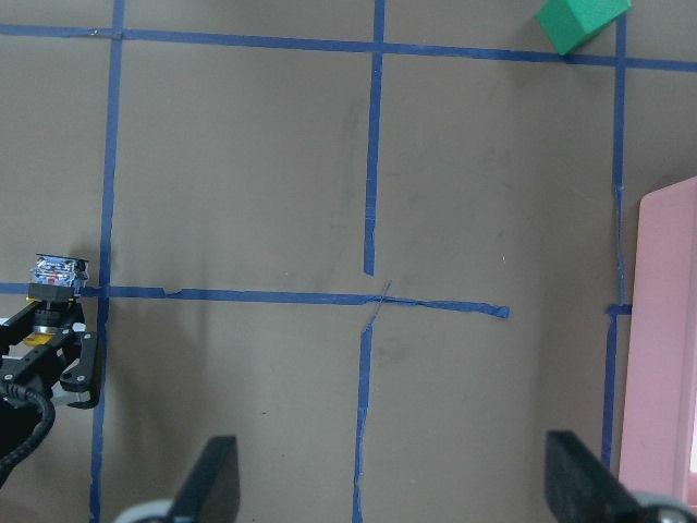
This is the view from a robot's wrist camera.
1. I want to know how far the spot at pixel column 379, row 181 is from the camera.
Roughly 0.474m
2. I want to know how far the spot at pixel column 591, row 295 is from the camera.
Roughly 0.484m
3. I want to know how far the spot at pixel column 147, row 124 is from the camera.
Roughly 0.464m
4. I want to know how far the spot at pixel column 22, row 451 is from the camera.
Roughly 0.311m
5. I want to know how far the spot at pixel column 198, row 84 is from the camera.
Roughly 0.466m
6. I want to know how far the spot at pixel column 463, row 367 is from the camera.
Roughly 0.479m
